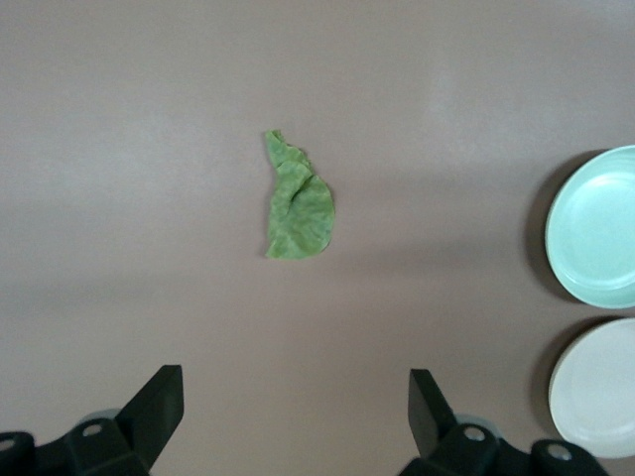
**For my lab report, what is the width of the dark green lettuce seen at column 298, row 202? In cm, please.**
Around 6.8cm across.

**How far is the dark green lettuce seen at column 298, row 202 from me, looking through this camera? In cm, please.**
It's about 44.0cm away.

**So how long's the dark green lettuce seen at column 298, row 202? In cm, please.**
12.5cm or so.

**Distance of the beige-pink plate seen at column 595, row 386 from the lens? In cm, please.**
Looks like 51.4cm.

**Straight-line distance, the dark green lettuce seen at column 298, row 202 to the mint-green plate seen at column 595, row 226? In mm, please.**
Looks like 369mm.

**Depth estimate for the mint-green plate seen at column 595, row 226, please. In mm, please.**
The mint-green plate seen at column 595, row 226 sits about 472mm away.

